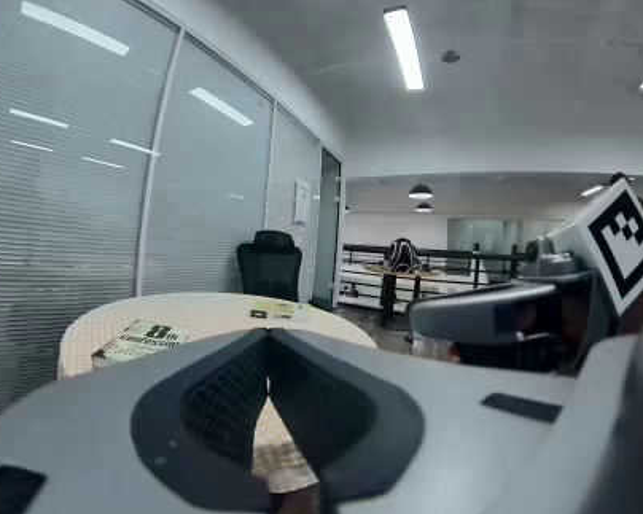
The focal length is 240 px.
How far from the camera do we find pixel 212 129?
1341mm

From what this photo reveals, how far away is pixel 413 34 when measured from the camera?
1550 mm

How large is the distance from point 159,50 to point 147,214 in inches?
39.42

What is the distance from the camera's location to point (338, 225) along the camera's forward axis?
3.891 metres

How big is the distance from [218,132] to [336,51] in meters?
1.712

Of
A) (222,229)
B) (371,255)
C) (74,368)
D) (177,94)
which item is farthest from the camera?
(371,255)

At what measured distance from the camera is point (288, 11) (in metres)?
1.457

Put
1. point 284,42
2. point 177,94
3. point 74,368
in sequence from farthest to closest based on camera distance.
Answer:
1. point 284,42
2. point 177,94
3. point 74,368

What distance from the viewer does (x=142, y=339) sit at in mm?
493

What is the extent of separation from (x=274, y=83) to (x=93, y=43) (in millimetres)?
1674

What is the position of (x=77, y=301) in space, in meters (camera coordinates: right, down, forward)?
(-1.079, 0.264, 0.751)

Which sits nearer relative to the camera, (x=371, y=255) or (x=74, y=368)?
(x=74, y=368)

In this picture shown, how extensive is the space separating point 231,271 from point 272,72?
1.909 m

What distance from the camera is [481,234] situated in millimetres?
4858

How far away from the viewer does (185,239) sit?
4.261 feet

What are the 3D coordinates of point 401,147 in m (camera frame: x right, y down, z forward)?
(1.312, -1.648, 3.531)

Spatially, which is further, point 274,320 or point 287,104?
point 287,104

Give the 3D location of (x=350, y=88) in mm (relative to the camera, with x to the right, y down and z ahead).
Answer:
(477, -2117, 2662)

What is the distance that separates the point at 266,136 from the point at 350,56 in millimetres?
1398

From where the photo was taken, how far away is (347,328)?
940 mm

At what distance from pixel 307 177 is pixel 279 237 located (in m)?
1.208

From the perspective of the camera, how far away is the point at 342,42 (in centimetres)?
189.5

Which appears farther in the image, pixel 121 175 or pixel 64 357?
pixel 121 175
